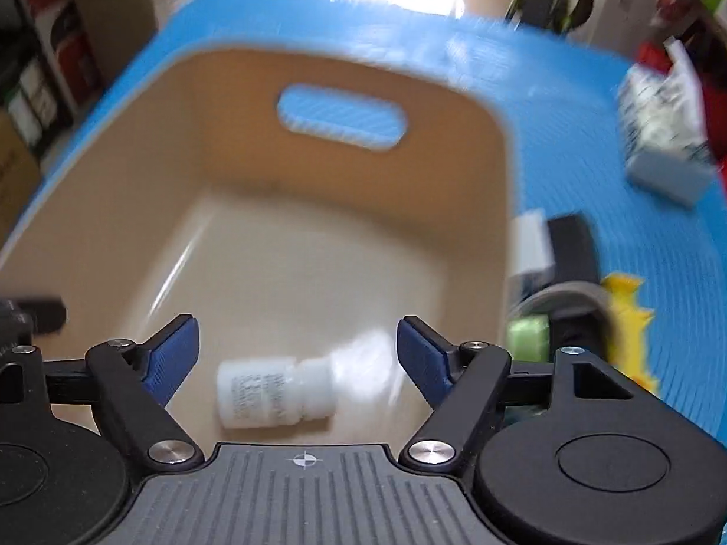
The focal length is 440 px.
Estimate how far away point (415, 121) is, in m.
0.257
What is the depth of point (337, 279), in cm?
29.3
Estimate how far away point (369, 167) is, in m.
0.293
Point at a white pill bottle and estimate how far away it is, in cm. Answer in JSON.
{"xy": [262, 392], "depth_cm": 22.8}
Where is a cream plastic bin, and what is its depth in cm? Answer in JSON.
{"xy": [298, 243], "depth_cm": 31.0}
